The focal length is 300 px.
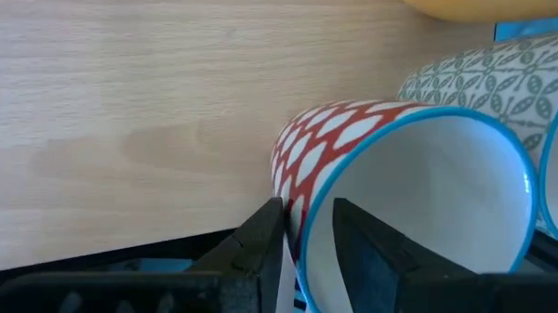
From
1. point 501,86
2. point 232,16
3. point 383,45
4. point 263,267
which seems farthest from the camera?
point 383,45

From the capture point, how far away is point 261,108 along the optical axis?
0.590 feet

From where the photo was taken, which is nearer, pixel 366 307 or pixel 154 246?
pixel 366 307

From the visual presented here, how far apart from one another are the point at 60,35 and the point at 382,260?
0.179 meters

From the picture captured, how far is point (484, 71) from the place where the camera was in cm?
12.9

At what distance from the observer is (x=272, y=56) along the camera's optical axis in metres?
0.173

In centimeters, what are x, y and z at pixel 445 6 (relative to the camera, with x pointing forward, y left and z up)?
(14.8, -8.3, 7.5)

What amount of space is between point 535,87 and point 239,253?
11.7cm

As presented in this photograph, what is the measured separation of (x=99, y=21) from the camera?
0.503ft

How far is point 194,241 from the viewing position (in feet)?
0.660

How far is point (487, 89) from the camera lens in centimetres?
12.4

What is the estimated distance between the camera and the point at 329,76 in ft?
0.600

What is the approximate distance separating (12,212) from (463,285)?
216 millimetres

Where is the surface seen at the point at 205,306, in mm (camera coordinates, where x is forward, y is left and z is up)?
(36, 9, -18)

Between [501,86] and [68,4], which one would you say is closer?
[501,86]

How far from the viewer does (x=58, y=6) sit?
0.487 feet

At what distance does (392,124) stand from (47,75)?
170mm

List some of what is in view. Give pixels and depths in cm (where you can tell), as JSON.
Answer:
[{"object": "green-patterned mug", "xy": [502, 81], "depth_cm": 11.9}, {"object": "red-and-white patterned mug", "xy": [401, 174]}]
